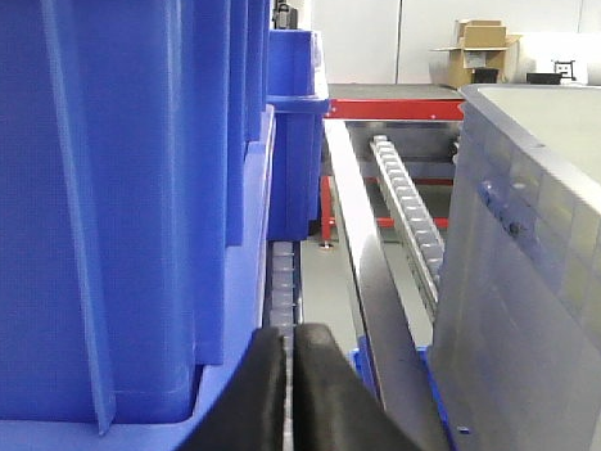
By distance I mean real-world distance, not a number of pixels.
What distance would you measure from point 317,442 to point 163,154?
0.367 feet

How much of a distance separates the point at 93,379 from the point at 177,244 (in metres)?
0.048

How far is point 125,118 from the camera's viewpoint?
0.560 feet

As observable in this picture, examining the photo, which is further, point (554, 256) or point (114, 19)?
point (554, 256)

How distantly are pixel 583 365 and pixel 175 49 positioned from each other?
0.196m

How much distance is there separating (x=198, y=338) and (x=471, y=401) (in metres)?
0.243

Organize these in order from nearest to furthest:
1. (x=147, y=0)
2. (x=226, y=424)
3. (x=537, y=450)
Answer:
1. (x=226, y=424)
2. (x=147, y=0)
3. (x=537, y=450)

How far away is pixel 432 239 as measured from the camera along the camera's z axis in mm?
816

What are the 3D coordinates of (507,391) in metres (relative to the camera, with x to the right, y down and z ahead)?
(0.110, 0.088, 0.346)

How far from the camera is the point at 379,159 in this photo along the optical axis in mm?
1184

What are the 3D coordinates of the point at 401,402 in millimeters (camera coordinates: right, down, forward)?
(69, 121, 441)

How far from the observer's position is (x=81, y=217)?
0.173 meters

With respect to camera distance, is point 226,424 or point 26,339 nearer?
point 226,424

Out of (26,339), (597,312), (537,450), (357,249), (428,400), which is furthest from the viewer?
(357,249)

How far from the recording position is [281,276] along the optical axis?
642mm

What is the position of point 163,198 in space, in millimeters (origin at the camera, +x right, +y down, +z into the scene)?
(-39, -8, 182)

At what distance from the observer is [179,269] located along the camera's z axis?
208mm

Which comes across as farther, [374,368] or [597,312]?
[374,368]

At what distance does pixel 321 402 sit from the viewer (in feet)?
0.296

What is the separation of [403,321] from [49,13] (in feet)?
1.428

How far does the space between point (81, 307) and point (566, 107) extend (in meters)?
0.362

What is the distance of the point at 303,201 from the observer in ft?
2.281

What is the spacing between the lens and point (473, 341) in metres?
0.407
